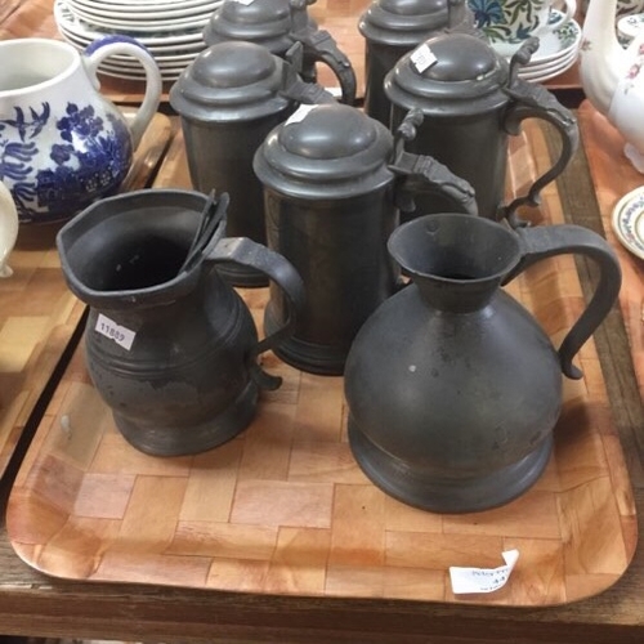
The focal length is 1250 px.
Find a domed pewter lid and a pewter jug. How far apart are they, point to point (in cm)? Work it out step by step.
Domed pewter lid: pixel (326, 153), depth ≈ 76.8 cm
Pewter jug: pixel (464, 363), depth ≈ 70.6 cm
Difference across the image ≈ 14.9 cm
Depth difference = 76.8 - 70.6 = 6.2 cm
Straight-line distance = sqrt(difference across the image^2 + depth difference^2) = sqrt(14.9^2 + 6.2^2) = 16.1 cm
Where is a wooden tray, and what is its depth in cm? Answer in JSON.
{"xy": [321, 491], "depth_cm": 78.3}
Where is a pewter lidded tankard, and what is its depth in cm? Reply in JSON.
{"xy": [339, 219], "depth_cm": 78.8}
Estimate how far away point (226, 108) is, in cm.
87.0
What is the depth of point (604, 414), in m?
0.804
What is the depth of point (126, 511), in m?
0.776
